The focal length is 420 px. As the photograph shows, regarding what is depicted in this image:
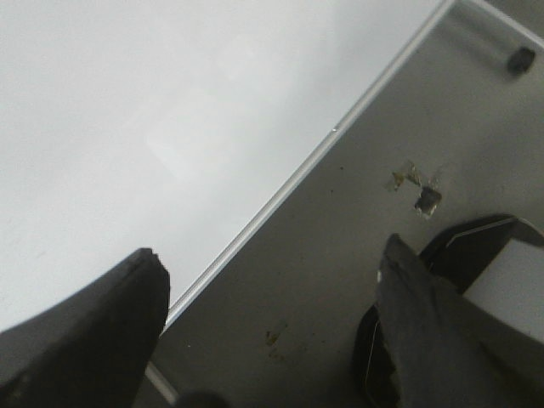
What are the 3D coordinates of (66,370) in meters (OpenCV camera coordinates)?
(-0.035, 0.031, 0.070)

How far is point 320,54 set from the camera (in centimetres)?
39.4

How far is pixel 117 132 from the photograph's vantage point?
12.33 inches

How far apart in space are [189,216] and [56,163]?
5.07 inches

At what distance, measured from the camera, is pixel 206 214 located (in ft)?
1.327

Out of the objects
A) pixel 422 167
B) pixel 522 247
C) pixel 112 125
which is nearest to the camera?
pixel 112 125

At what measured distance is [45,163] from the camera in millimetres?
293

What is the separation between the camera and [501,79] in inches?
44.15

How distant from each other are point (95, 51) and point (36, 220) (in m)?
0.131

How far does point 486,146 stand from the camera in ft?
3.584

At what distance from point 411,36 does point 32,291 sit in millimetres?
439

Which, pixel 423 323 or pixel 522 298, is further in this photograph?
pixel 522 298

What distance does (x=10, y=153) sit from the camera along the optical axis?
0.910 feet

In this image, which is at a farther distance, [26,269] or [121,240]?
[121,240]

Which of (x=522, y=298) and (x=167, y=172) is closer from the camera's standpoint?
(x=167, y=172)

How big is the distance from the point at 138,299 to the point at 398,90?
115.3cm

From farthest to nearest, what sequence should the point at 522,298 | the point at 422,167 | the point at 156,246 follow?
the point at 422,167 → the point at 522,298 → the point at 156,246

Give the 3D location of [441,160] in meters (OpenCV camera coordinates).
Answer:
(0.444, -0.065, 1.101)

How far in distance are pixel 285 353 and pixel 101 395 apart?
1054mm

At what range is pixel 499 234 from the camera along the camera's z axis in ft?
3.027

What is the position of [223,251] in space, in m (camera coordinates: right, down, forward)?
(-0.053, 0.070, 0.442)

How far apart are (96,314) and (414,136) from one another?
1131 millimetres

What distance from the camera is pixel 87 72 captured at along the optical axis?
0.923 feet
